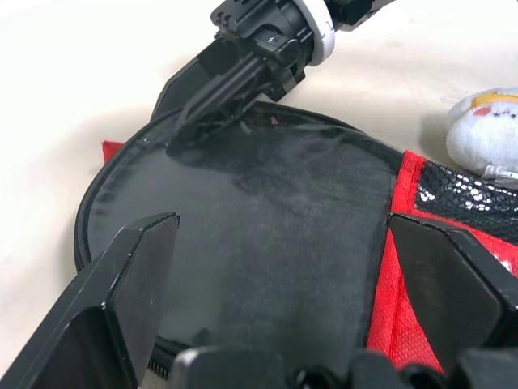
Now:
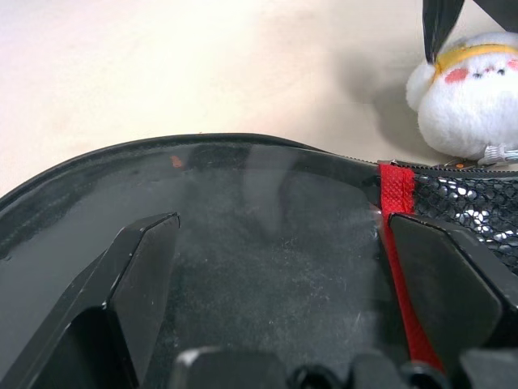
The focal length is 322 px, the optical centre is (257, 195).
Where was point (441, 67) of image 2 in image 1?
[475, 104]
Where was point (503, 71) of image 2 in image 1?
[514, 116]
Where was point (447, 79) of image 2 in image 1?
[475, 113]
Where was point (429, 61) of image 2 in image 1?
[467, 98]
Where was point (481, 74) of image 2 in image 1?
[498, 114]
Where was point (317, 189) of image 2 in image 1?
[359, 156]
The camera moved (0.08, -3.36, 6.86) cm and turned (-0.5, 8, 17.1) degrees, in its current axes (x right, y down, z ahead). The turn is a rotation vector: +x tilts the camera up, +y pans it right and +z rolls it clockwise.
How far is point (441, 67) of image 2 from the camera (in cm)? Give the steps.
Same point in image 1: (475, 104)
Lens distortion: small
Without the rotation = (475, 104) rotated by (0.5, -8, -17.1) degrees = (383, 58)
Disparity in x = 383 - 441 = -58 px
Pixels from centre = 383 - 257 = 126 px
Depth = (focal length * move right - pixels from centre * move ahead) / disparity = (322 * 0.08 - 126 * 6.86) / (-58) = (25.76 - 864.36) / (-58) = -838.6 / (-58) = 14.5 cm
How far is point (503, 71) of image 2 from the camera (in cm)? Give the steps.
Same point in image 1: (514, 116)
Lens distortion: too large to triangulate
Depth ~ 12.3 cm
